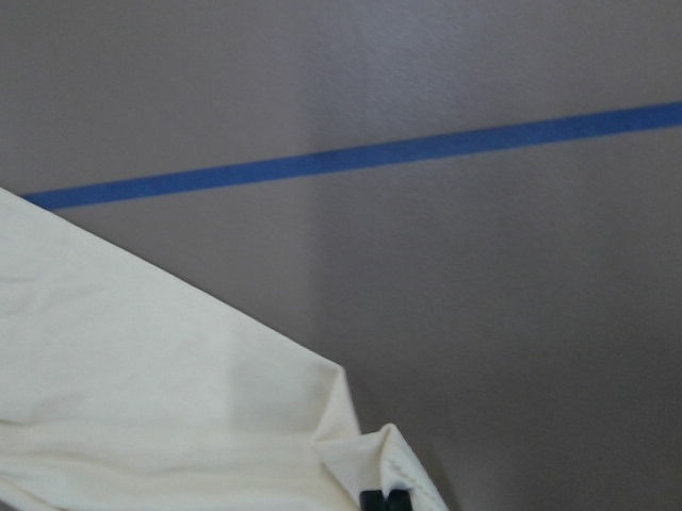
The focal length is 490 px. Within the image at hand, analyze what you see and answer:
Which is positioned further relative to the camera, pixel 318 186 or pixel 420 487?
pixel 318 186

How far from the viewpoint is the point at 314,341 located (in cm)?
20.2

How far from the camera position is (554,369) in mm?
184

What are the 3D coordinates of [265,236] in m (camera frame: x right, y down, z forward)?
(-0.033, -0.007, 0.216)

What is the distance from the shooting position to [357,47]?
0.23 m

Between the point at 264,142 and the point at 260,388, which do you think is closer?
the point at 260,388

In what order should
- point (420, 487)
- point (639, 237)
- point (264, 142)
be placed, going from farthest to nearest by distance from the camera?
1. point (264, 142)
2. point (639, 237)
3. point (420, 487)

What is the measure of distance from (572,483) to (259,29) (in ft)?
0.77

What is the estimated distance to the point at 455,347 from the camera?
0.629ft

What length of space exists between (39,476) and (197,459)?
0.232 feet

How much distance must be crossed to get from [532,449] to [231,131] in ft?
0.60

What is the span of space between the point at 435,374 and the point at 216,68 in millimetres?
173

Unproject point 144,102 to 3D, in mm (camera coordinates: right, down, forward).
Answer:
(-97, -74, 241)

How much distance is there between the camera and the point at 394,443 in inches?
6.47

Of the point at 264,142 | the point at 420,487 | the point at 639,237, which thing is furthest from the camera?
the point at 264,142

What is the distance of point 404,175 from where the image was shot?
209mm

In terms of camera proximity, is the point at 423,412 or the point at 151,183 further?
the point at 151,183

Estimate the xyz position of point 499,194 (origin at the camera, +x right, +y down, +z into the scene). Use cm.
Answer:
(6.4, -2.4, 20.0)

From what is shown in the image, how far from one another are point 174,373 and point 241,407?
0.110 ft

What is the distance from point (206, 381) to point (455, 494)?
0.11 metres

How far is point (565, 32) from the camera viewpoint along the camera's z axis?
208 millimetres

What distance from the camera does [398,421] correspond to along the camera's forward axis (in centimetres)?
19.0

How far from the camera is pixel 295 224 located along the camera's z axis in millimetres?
214
